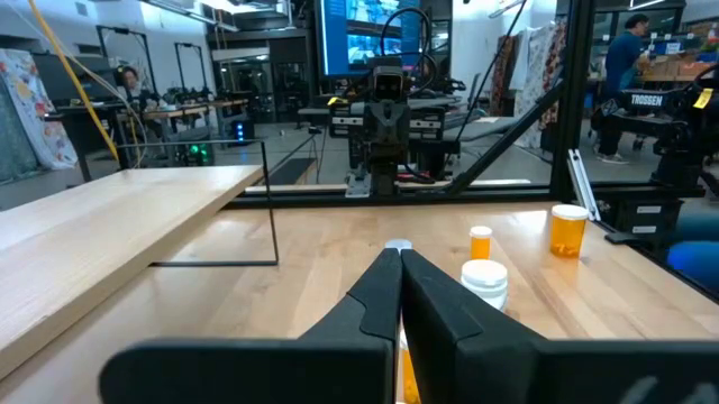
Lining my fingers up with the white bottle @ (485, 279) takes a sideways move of 4 inches to the right.
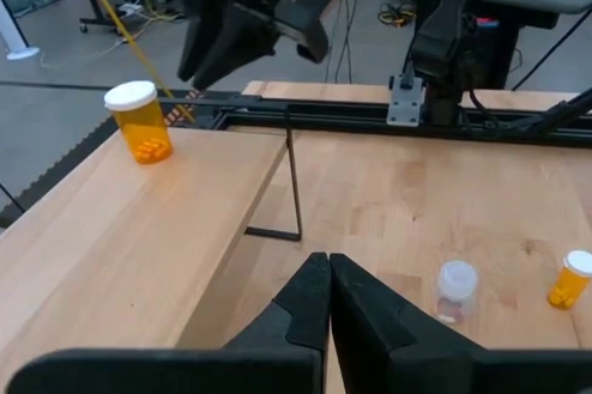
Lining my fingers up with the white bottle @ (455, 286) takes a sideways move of 5 inches to the right.
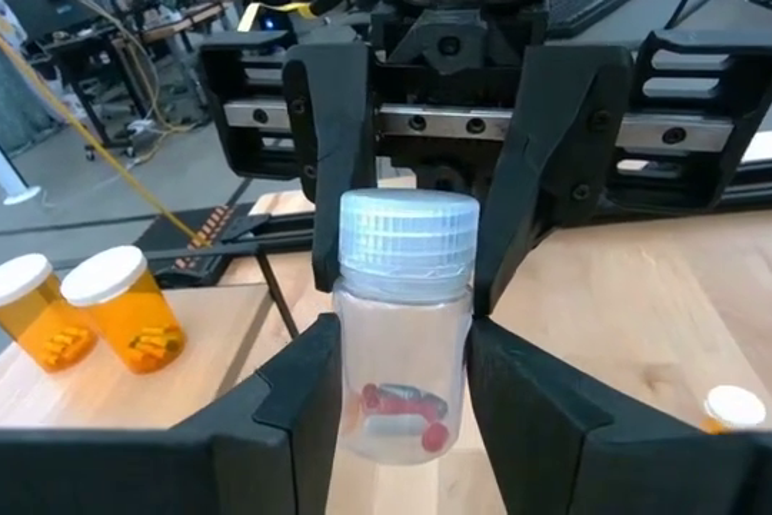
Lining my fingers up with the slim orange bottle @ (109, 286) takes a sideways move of 6 inches to the left.
